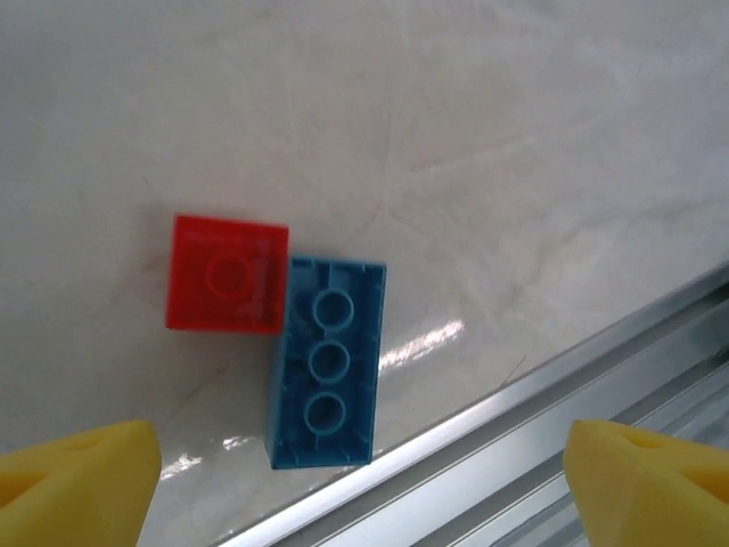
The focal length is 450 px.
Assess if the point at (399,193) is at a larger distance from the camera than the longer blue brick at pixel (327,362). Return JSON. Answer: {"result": true}
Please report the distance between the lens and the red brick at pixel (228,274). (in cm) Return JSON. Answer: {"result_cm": 12.7}
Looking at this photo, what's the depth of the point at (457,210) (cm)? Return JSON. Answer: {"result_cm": 17.4}
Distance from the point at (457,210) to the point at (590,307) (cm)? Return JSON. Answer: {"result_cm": 7.8}
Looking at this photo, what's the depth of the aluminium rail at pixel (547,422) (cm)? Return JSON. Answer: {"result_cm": 19.0}
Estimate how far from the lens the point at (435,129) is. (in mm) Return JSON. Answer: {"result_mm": 171}
